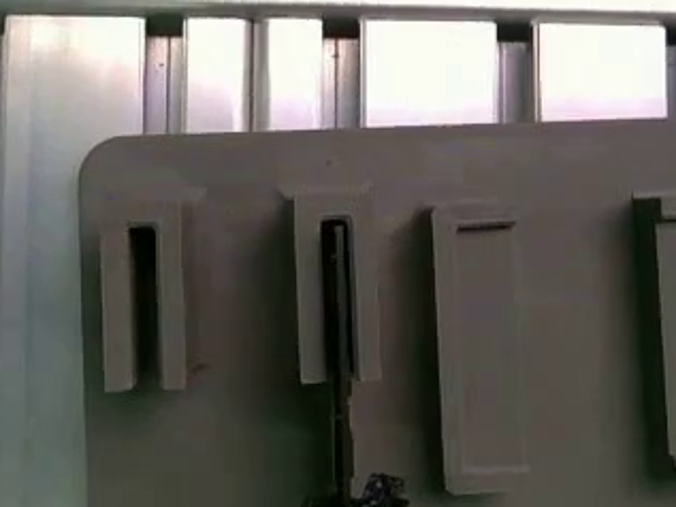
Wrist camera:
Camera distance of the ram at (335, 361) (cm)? 16.8 centimeters.
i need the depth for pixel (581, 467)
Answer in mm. 189 millimeters.
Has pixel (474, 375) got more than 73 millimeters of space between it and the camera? Yes.
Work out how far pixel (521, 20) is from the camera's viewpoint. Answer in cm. 19.3 centimeters.
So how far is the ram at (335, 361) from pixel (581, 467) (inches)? 2.4 inches.
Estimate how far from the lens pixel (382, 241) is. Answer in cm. 18.3 centimeters.
